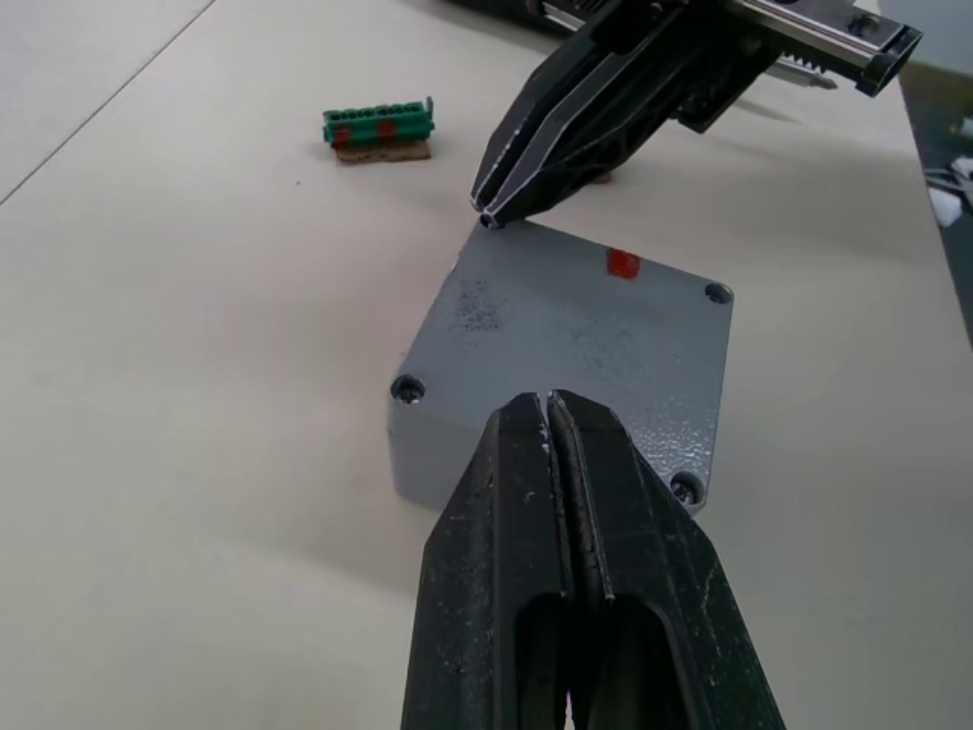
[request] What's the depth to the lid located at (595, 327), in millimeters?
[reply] Roughly 147 mm
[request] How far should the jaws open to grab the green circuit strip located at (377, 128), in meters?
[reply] Roughly 0.015 m
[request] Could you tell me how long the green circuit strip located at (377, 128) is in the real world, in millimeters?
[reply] Roughly 45 mm
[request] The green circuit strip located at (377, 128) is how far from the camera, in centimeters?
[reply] Roughly 24.4 cm
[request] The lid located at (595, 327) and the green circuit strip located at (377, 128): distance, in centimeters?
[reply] Roughly 14.9 cm
